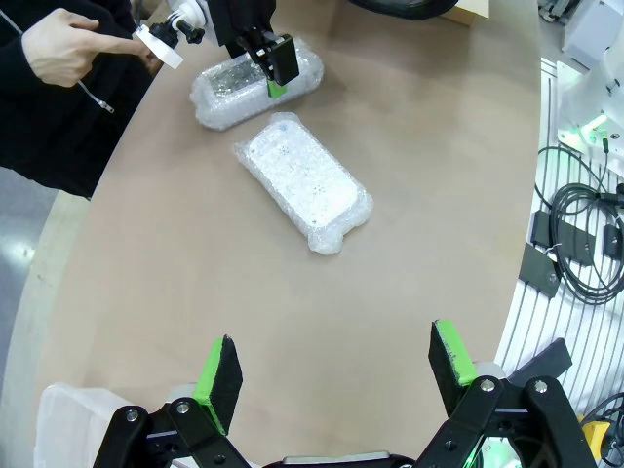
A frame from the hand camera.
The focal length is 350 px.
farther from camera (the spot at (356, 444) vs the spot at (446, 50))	The spot at (446, 50)
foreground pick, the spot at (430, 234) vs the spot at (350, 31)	The spot at (430, 234)
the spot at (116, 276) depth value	16.9 inches
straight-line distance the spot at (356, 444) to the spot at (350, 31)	22.9 inches
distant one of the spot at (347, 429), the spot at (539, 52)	The spot at (539, 52)
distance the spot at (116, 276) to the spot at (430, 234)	16.4 inches
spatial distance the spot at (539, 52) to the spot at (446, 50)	7.7 inches
